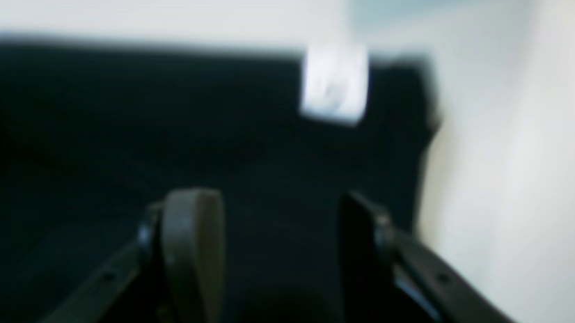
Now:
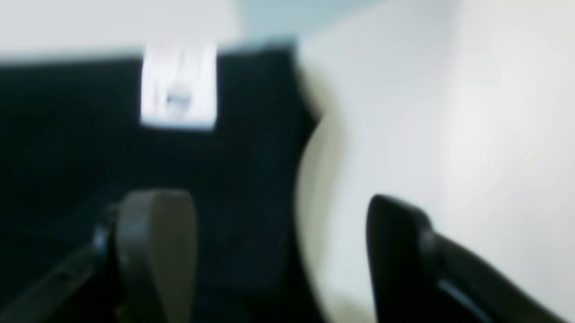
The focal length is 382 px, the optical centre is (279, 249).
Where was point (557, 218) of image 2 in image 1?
out of view
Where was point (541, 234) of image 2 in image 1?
out of view
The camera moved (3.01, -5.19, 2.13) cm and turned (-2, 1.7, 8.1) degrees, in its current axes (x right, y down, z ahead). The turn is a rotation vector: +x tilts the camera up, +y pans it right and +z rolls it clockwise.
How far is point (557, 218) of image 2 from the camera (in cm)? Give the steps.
Same point in image 1: out of view, so can't triangulate
Depth ≈ 20.1 cm
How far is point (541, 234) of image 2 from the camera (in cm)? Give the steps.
Same point in image 1: out of view, so can't triangulate
Depth ≈ 19.7 cm
